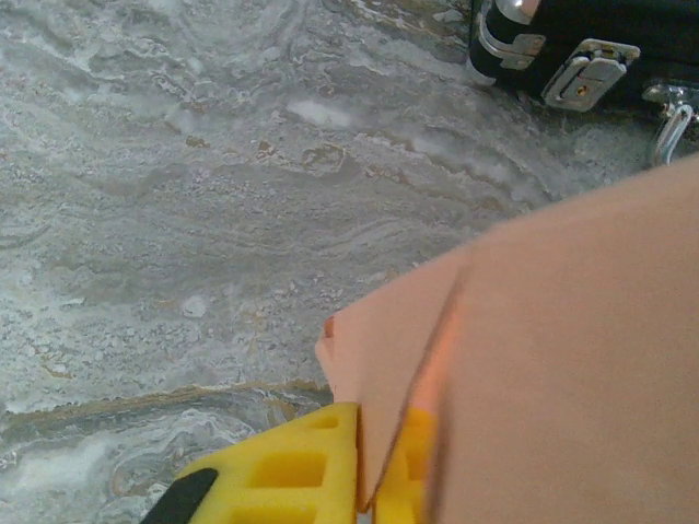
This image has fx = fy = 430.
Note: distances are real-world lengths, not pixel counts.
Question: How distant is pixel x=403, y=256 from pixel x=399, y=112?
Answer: 0.078 metres

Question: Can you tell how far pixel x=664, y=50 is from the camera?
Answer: 0.182 metres

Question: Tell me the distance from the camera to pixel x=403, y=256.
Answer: 0.205 metres

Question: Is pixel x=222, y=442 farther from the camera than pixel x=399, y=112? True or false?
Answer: false

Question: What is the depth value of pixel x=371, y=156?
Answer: 0.217 metres

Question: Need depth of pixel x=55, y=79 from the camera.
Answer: 0.219 metres

